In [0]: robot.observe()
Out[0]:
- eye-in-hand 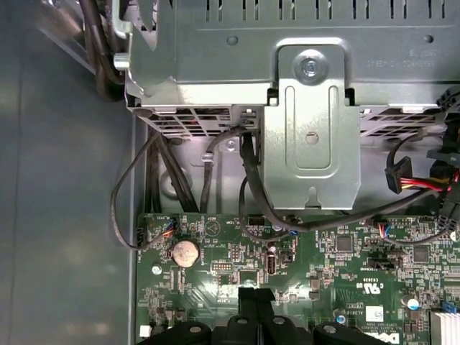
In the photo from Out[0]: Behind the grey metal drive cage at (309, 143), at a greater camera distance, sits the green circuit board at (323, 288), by 7.5 centimetres.
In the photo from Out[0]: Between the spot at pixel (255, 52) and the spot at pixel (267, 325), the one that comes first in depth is the spot at pixel (267, 325).
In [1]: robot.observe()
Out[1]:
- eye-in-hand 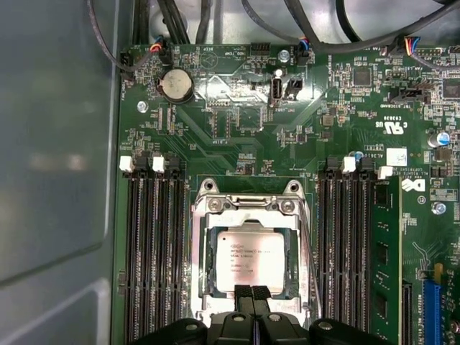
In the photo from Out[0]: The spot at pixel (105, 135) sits 18.0 centimetres from the camera.
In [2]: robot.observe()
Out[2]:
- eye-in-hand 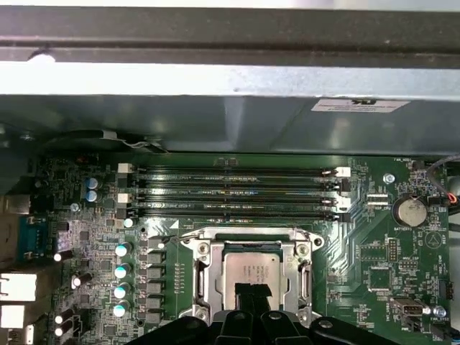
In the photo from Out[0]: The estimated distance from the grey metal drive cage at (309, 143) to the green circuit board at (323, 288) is 13.2 centimetres.
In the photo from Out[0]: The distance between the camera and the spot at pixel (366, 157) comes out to 23.7 centimetres.
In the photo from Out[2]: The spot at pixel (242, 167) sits 20.6 centimetres from the camera.
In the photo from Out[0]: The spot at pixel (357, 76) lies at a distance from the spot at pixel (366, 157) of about 11.1 centimetres.
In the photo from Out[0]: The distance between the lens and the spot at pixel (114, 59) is 9.1 centimetres.
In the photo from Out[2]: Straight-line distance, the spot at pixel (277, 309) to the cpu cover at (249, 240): 5.0 centimetres.
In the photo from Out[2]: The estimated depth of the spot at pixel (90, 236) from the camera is 20.5 centimetres.
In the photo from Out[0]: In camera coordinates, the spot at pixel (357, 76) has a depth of 14.4 centimetres.
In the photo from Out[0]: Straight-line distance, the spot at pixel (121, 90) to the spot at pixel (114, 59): 9.6 centimetres.
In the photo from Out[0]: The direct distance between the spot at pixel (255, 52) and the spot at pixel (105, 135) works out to 10.5 centimetres.
